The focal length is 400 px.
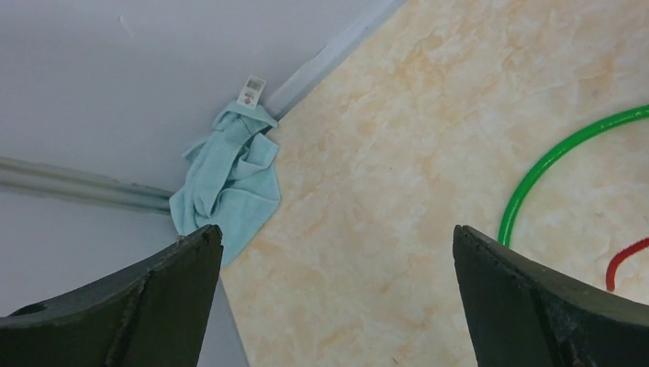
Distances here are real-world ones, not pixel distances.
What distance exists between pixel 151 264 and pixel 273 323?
492mm

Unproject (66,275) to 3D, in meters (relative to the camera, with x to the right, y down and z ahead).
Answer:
(-0.328, 0.118, 0.510)

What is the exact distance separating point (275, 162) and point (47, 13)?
0.33m

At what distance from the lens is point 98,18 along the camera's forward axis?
0.44m

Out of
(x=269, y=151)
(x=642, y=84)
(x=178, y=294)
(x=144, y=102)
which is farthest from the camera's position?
(x=269, y=151)

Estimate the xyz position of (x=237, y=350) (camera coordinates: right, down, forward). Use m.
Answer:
(-0.130, 0.249, 0.595)

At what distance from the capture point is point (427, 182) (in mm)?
472

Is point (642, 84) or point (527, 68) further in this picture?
point (527, 68)

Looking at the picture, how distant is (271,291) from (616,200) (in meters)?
0.43

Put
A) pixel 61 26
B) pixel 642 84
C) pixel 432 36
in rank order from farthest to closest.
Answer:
pixel 432 36 → pixel 61 26 → pixel 642 84

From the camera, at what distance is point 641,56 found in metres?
0.37

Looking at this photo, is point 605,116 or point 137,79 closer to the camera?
point 605,116

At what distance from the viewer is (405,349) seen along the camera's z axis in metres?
0.45

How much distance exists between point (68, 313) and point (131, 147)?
592mm

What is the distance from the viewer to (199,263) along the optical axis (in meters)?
0.13

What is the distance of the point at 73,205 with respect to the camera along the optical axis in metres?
0.58

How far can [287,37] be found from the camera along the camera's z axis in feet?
1.85

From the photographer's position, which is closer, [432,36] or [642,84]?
[642,84]

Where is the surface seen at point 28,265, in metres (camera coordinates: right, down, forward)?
(-0.357, 0.099, 0.484)

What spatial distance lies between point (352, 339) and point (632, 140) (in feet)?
1.21

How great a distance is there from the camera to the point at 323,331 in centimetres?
51.1

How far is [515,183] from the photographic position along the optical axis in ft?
1.36

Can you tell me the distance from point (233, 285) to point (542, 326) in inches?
22.89
